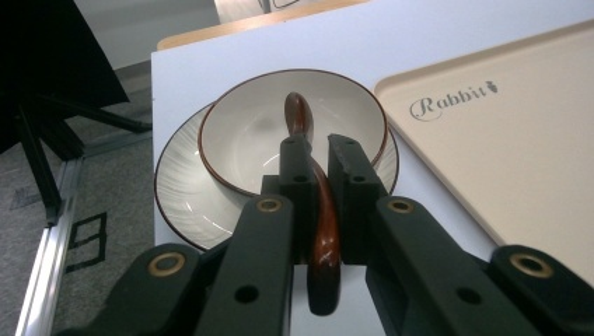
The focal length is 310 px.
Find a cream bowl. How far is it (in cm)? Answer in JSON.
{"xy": [241, 133], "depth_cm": 22.6}
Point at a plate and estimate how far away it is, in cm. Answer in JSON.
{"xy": [201, 206], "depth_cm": 22.3}
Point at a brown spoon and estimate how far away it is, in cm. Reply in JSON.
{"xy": [324, 255], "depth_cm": 8.1}
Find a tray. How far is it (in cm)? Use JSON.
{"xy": [489, 111], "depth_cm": 28.4}
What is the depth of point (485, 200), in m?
0.221
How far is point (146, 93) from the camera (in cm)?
159.6
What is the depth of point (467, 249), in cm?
19.9
